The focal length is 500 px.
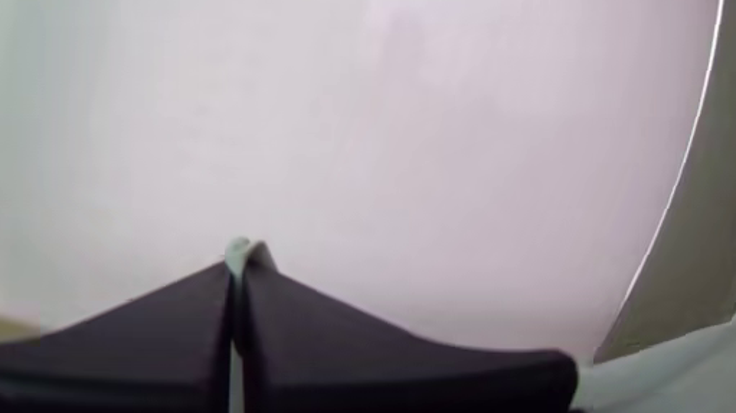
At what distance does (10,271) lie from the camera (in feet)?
1.843

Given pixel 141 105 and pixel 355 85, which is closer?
pixel 141 105

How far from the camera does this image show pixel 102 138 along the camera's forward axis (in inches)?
21.72

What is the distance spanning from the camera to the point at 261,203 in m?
0.671

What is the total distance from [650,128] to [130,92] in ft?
3.323

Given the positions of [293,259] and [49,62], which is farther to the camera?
[293,259]

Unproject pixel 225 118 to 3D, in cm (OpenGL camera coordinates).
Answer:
(-17.9, 11.1, -60.6)

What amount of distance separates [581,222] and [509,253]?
19.4 cm

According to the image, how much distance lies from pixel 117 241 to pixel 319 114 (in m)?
0.323

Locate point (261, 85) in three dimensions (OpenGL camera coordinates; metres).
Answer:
(-0.133, 0.154, -0.608)

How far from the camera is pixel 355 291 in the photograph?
79.2 centimetres

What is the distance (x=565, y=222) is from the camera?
939mm

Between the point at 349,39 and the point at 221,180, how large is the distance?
0.830 feet

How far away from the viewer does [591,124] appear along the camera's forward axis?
0.875 metres

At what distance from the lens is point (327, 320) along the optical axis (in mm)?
67

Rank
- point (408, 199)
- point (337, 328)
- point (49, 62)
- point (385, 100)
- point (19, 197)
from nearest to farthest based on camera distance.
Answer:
point (337, 328) → point (49, 62) → point (19, 197) → point (385, 100) → point (408, 199)

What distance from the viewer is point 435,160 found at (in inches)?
29.79

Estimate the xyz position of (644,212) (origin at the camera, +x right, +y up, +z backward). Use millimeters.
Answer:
(672, -35, -1062)

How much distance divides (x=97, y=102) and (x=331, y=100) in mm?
306

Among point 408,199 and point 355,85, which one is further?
point 408,199

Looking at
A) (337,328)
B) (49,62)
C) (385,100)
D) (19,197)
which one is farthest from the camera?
(385,100)

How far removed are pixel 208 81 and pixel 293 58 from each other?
0.371 ft

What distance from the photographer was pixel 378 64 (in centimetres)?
66.0
